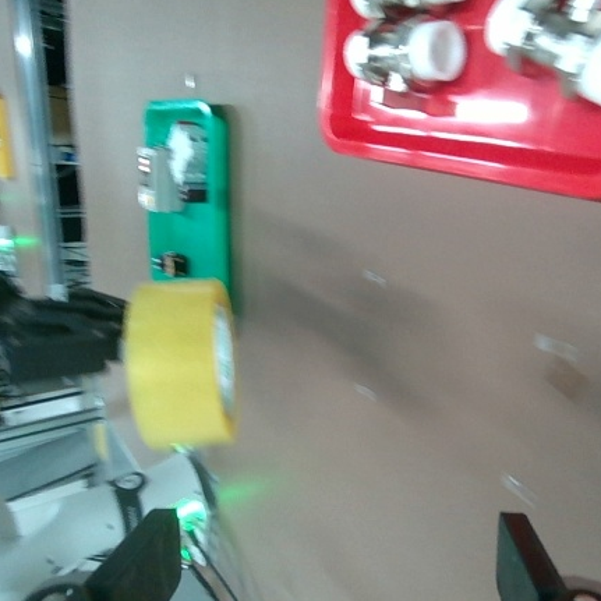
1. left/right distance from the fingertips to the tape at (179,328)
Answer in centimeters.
left 13.0
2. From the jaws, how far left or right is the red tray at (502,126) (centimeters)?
right 10.6
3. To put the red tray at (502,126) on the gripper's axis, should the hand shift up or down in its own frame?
up
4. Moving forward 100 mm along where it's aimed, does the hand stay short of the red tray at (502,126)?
Yep.
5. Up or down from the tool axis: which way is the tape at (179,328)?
up
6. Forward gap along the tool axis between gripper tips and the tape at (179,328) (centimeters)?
22.7
